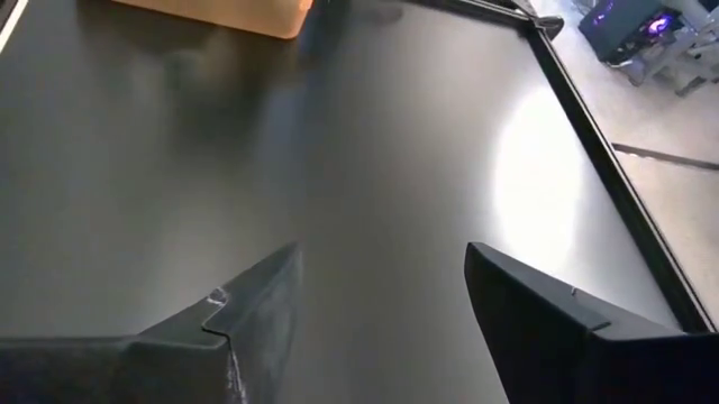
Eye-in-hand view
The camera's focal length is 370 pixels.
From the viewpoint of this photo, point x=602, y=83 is 2.635 meters away.
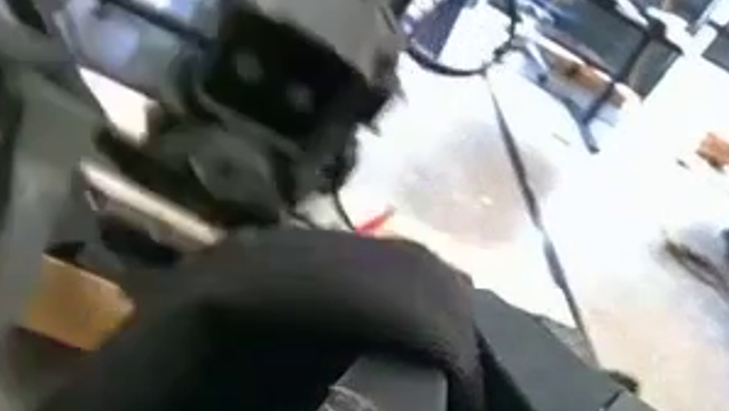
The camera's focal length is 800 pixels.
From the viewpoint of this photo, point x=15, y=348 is 0.506 meters away.
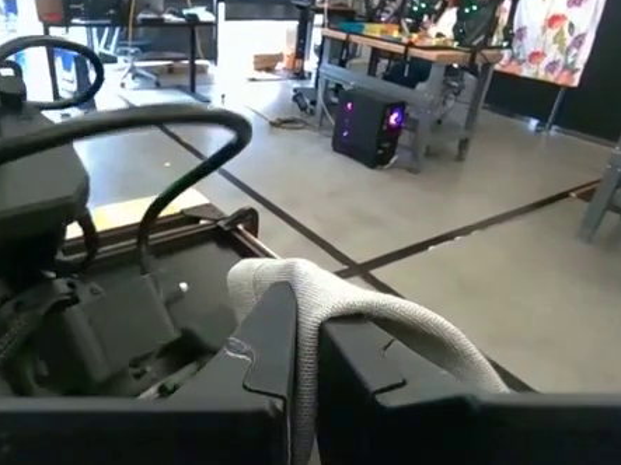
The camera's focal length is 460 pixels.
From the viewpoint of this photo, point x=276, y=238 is 2.375 meters away.
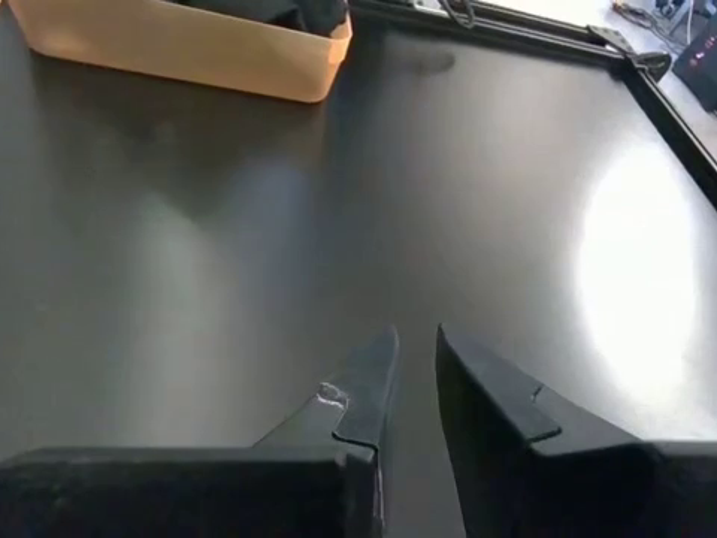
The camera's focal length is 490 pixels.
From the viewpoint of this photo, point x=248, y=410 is 0.262 meters away.
